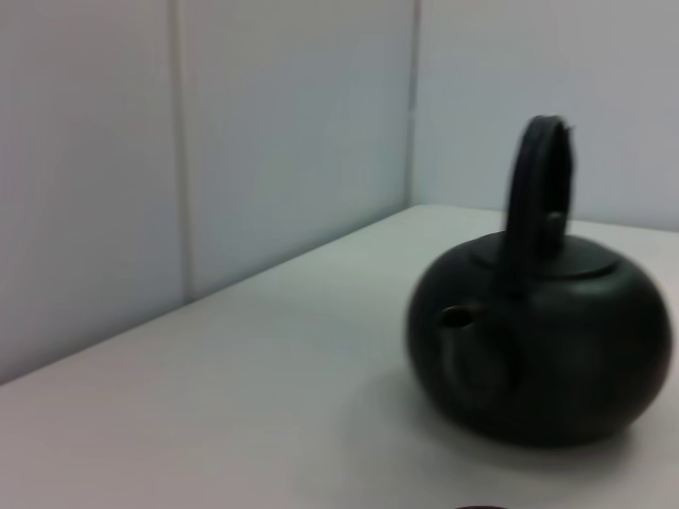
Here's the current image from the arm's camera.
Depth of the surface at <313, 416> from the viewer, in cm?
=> 35.5
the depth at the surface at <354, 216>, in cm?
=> 73.5
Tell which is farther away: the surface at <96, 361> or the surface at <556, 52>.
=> surface at <556, 52>
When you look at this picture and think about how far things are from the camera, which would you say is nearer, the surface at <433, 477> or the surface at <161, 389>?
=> surface at <433, 477>
